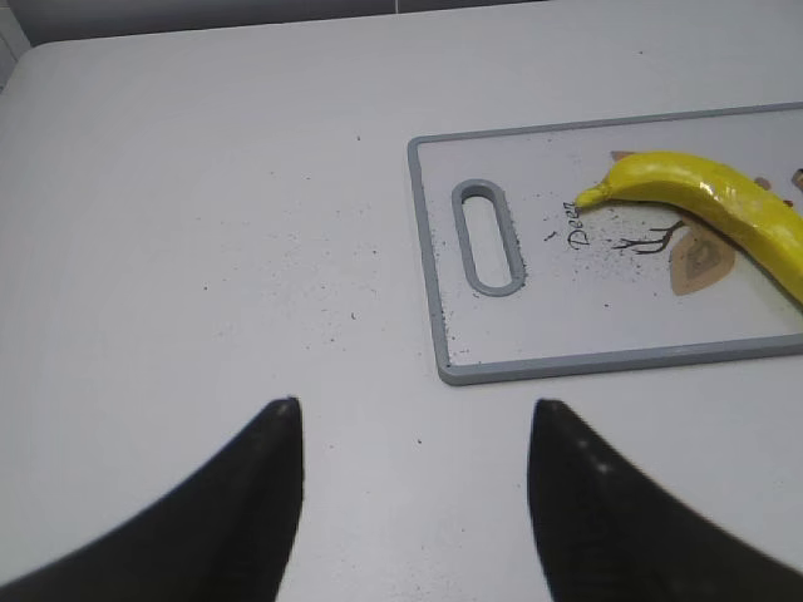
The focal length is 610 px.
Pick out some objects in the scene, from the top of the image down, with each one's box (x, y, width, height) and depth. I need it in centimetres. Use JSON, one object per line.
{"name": "gray cutting board", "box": [409, 103, 394, 282], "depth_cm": 40.0}
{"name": "yellow banana", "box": [576, 152, 227, 152], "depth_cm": 39.9}

